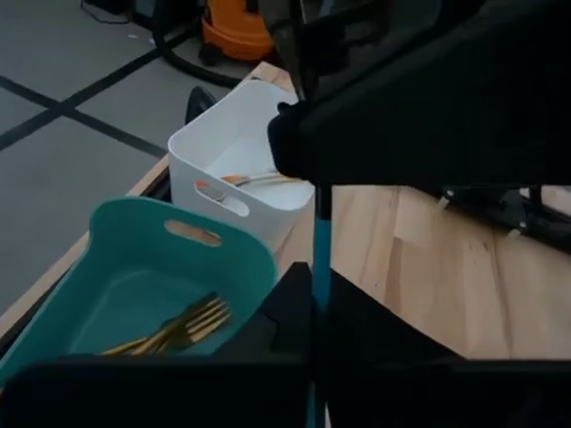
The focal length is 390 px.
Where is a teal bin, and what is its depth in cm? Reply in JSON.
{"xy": [145, 271], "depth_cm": 33.6}
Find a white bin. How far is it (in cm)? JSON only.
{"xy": [220, 146], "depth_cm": 45.4}
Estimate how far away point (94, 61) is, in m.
2.06
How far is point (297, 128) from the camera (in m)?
0.07
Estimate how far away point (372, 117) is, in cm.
7.1
